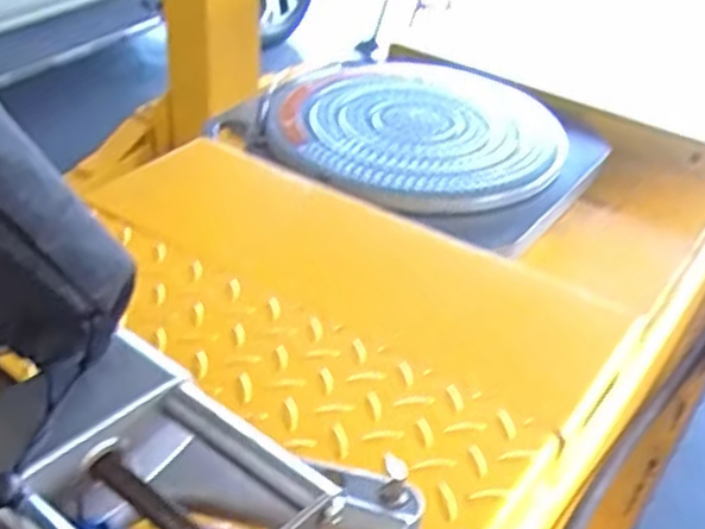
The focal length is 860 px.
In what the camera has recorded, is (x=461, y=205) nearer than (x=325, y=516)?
No

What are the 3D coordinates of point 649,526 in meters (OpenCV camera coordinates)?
(0.647, 0.569, 1.842)

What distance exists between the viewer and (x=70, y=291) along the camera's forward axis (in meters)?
0.363

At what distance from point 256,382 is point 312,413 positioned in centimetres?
5.3

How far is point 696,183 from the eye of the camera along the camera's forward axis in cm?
103.2

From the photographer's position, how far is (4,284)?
36.2 cm

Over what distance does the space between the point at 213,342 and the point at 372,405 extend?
13.5cm

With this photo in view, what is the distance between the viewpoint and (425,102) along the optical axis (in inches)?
42.03

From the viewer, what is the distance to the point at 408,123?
101.8 cm

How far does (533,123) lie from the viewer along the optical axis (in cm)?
102.4

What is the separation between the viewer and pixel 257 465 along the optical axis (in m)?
0.395

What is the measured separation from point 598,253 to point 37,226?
2.291ft

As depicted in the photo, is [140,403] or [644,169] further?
[644,169]

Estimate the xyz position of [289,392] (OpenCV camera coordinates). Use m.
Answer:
(-0.045, 0.092, 0.616)

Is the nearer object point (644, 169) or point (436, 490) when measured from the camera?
point (436, 490)

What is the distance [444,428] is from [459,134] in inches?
18.72

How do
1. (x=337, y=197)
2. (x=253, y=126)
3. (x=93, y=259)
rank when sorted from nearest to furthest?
(x=93, y=259), (x=337, y=197), (x=253, y=126)

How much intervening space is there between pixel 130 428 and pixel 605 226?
26.64 inches

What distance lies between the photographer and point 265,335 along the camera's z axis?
658mm

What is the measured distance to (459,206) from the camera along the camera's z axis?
87.9 cm

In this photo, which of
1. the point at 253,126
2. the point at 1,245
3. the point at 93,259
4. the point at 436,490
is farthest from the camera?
the point at 253,126

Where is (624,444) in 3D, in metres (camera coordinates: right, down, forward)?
(0.246, 0.162, 0.767)

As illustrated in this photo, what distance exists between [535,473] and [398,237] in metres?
0.302
